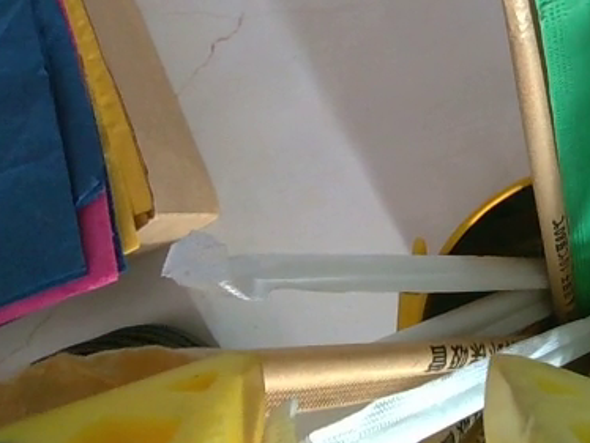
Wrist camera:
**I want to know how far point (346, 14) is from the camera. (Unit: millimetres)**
274 millimetres

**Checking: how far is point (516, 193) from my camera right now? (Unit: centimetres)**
14.7 centimetres

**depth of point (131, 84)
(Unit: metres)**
0.259 metres

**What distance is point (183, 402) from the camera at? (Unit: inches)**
3.1 inches

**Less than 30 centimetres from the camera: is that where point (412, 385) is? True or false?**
true

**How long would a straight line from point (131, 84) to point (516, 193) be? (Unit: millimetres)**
171 millimetres

